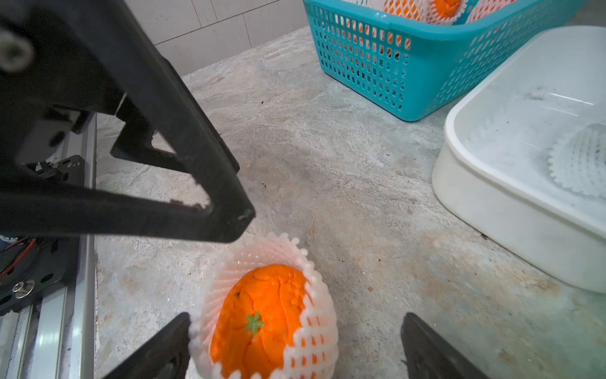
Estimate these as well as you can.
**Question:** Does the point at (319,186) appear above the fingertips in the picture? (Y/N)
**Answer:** Y

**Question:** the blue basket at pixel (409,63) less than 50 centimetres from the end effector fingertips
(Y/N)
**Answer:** Y

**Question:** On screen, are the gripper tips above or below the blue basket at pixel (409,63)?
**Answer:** below

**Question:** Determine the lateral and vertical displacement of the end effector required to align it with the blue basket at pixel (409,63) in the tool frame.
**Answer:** right 11.3 centimetres / up 10.7 centimetres

